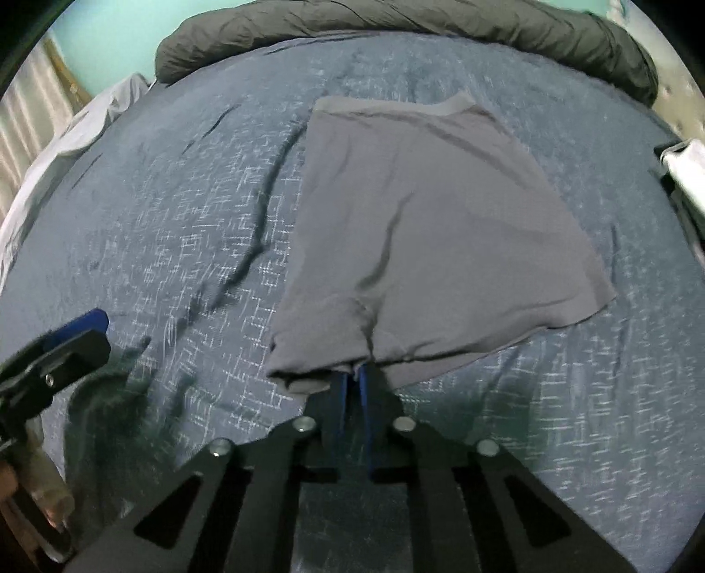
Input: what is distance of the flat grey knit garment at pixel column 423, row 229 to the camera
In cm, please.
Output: 16 centimeters
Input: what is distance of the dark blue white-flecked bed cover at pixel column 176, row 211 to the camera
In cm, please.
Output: 21 centimeters
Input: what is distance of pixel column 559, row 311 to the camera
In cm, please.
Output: 13 centimeters
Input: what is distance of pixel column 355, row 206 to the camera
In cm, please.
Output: 17 centimeters
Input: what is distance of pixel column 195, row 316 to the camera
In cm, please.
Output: 16 centimeters
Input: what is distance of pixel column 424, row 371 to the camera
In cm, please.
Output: 13 centimeters
